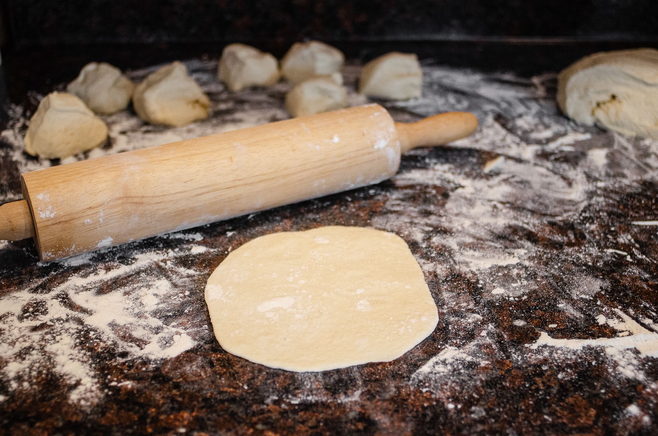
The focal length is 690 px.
Query: Tell me how wide the rolling pin handle seen at (435, 130) is.
Result: around 0.025 m
Query: Find the distance between the rolling pin handle seen at (435, 130) and the camera.
Result: around 0.561 m
